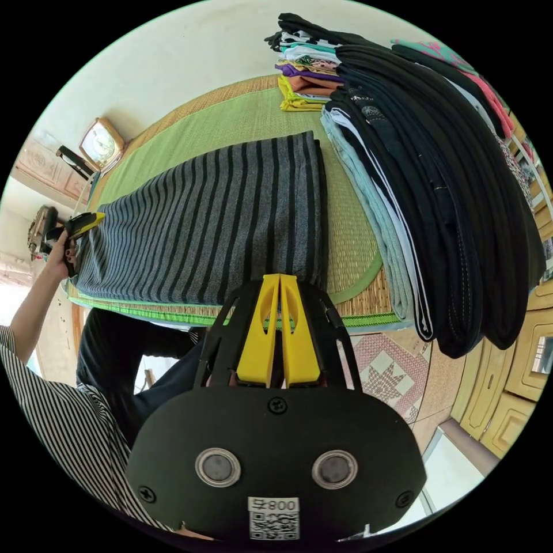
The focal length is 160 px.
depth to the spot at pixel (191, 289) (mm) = 217
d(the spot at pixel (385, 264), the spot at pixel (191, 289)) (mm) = 278
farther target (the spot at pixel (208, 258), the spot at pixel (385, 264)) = spot at pixel (208, 258)
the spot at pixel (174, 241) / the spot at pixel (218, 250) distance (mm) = 104
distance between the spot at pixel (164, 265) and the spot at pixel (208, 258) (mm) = 97
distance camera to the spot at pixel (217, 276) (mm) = 219
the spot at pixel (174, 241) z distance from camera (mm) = 253
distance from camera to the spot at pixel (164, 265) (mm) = 244
